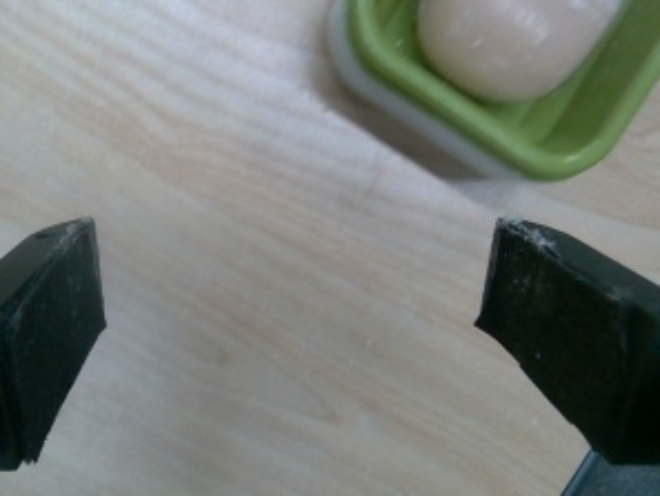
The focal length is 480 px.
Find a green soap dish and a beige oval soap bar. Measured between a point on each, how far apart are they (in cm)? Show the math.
Green soap dish: at (550, 145), depth ≈ 15.1 cm
Beige oval soap bar: at (514, 16), depth ≈ 13.4 cm
Offset in the image plane ≈ 3.9 cm
Depth offset = 15.1 − 13.4 = 1.7 cm
Distance = √(offset in the image plane² + depth offset²) = √(3.9² + 1.7²) = 4.3 cm
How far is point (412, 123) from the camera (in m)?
0.161
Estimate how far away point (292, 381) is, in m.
0.184
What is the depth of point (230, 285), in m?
0.177
